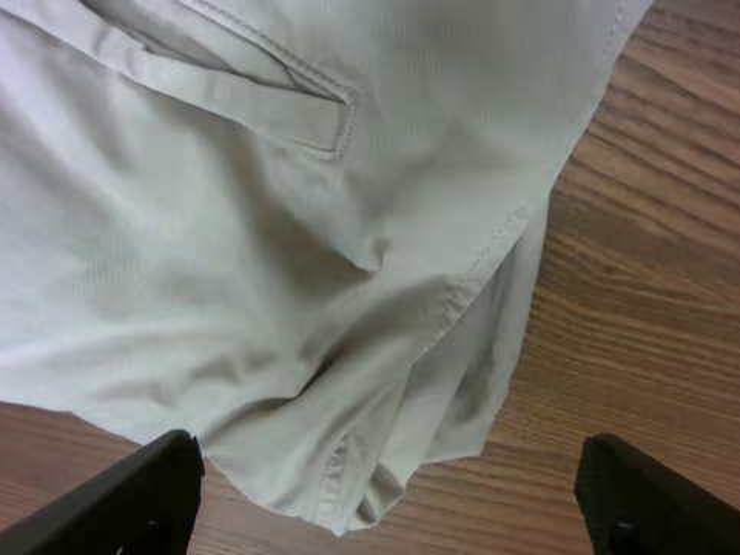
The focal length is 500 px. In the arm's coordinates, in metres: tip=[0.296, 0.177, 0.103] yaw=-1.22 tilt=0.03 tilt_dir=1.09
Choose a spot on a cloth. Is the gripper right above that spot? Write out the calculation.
Cloth: pixel (227, 182)
Where the gripper would land: (395, 275)
Gap right in the image ≈ -0.057 m
Gap up in the image ≈ 0.031 m
Image right, in the arm's axes = (cos(yaw), sin(yaw)) = (cos(-1.22), sin(-1.22)) = (0.344, -0.939)
Image up, in the arm's axes = (-sin(yaw), cos(yaw)) = (0.939, 0.344)
Move = gap right · image right + gap up · image up = -0.057 · (0.344, -0.939) + 0.031 · (0.939, 0.344) = (0.010, 0.064) m
Target = tip + move = (0.296, 0.177) + (0.010, 0.064) = (0.306, 0.241) m
Length of the move = √(0.010² + 0.064²) = 0.065 m
Lined up (within 0.02 m)? 0.065 ≥ 0.02, so no
